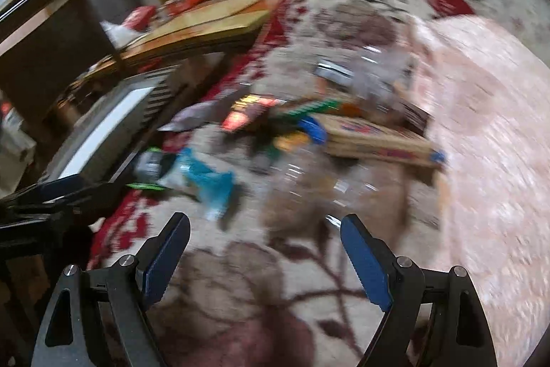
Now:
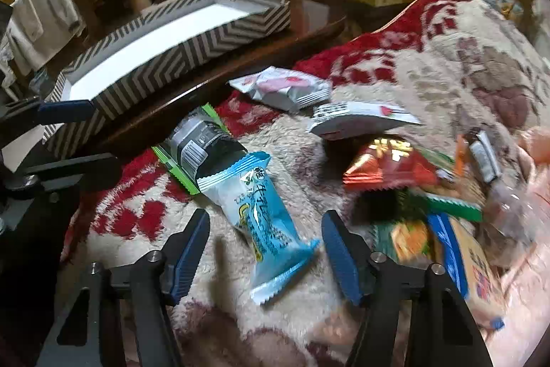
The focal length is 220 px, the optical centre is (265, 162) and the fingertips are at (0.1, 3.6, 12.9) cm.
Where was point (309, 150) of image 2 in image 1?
[216, 136]
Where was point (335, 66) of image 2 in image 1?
[223, 88]
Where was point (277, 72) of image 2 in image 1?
[188, 109]
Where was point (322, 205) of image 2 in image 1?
[233, 158]
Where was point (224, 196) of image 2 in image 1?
[174, 177]
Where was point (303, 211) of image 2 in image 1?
[224, 167]
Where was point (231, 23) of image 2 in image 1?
[149, 95]
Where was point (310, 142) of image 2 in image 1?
[215, 133]
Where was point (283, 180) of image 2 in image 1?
[206, 159]
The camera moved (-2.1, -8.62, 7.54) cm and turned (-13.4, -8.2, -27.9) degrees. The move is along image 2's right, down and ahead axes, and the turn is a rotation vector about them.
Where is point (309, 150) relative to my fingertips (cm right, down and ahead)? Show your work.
Match in image 1: (216, 136)
Lens distortion: small
With the camera's turn undone = (216, 136) rotated by (13.4, 8.2, 27.9) degrees = (276, 70)
Shift in y = 70 − 150 = -80 px
Pixels from centre = 70 − 162 = -92 px
Depth = (focal length × move down − pixels from centre × move ahead) / shift = (220 × (-8.62) − (-92) × 7.54) / (-80) = (-1896.4 − (-693.68)) / (-80) = -1202.72 / (-80) = 15.0 cm
Right of the camera = (x − centre x) × depth / focal length = (309 − 265) × 15.0 / 220 = 3.0 cm
Down from the camera = (y − centre y) × depth / focal length = (150 − 162) × 15.0 / 220 = -0.8 cm
From the fingertips = (right, down, depth) − fingertips = (3.0, -0.8, 15.0) − (0.1, 3.6, 12.9) = (2.9, -4.4, 2.1) cm
Between the fingers? no
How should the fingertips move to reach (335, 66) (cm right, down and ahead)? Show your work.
Match in image 1: (223, 88)
Lens distortion: too large to triangulate
Depth by eye ≈ 21.8 cm
Right of the camera ≈ 7.8 cm
Down from the camera ≈ -10.5 cm
From the fingertips = (right, down, depth) − fingertips = (7.8, -10.5, 21.8) − (0.1, 3.6, 12.9) = (7.7, -14.1, 8.9) cm
Between the fingers? no
